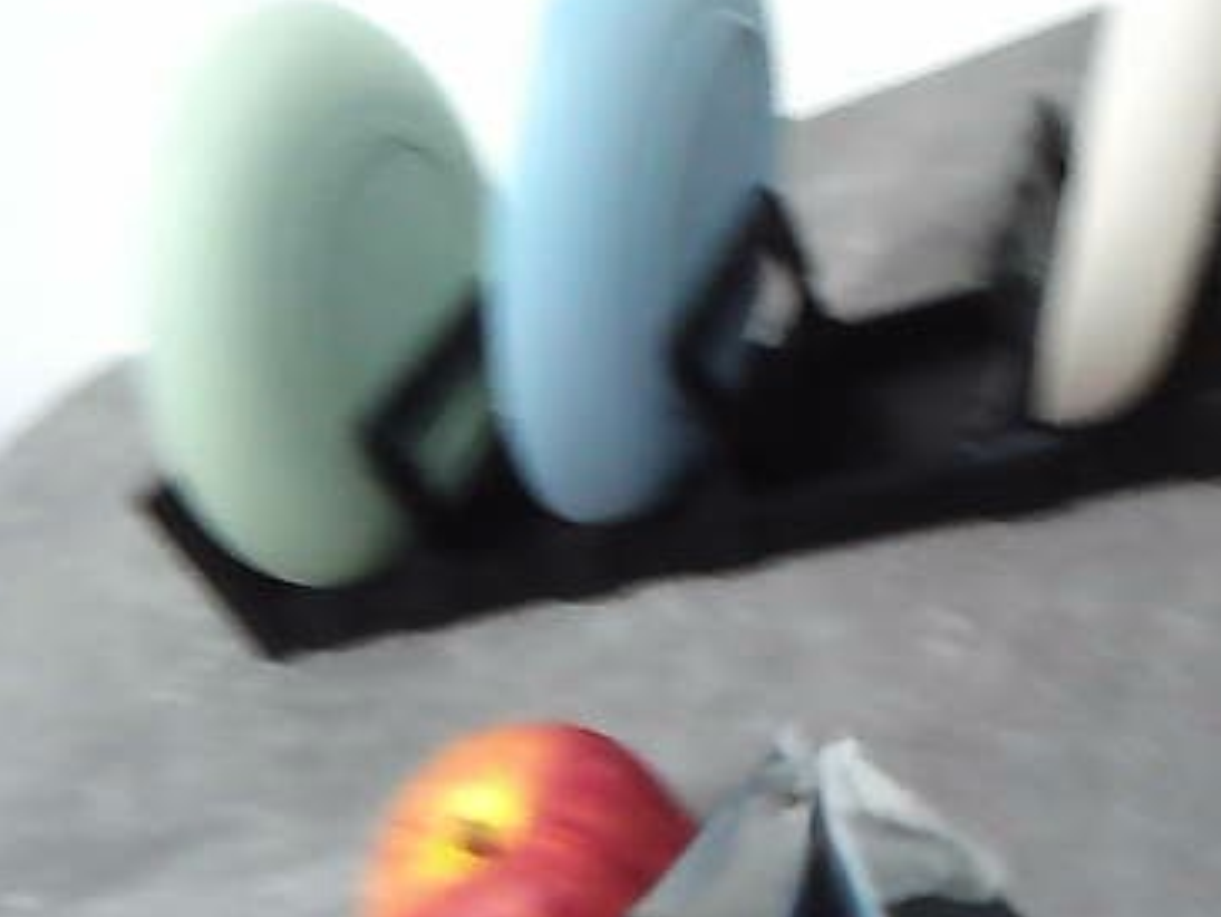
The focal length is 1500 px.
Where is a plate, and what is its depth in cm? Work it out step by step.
Pixel: (312, 229)
Edges: (280, 578), (337, 8)
Apparent span = sqrt((337 - 280)^2 + (578 - 8)^2) = 573 px
Real span ≈ 18.9 cm
Depth = focal length * real span / apparent span = 1500 * 18.9 / 573 = 49.5 cm
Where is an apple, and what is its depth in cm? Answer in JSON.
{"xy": [530, 831], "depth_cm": 30.5}
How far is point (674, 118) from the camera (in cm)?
39.6
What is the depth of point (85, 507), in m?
0.843
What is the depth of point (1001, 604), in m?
0.404
